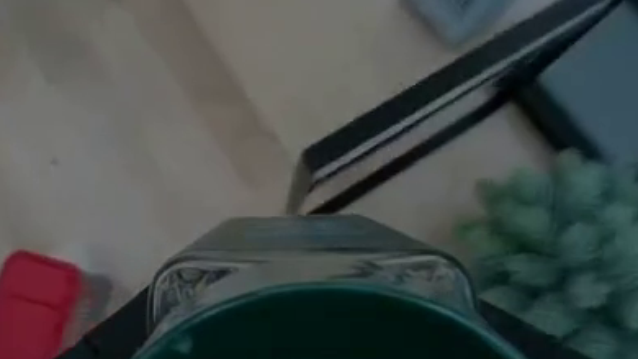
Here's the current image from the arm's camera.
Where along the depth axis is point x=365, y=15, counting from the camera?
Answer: 27.8 centimetres
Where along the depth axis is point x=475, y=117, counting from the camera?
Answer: 43.9 centimetres
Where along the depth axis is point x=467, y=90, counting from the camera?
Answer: 25.4 centimetres
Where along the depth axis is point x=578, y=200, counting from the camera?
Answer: 28.9 centimetres
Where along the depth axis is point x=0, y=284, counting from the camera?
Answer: 27.8 centimetres
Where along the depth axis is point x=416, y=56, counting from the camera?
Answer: 27.5 centimetres
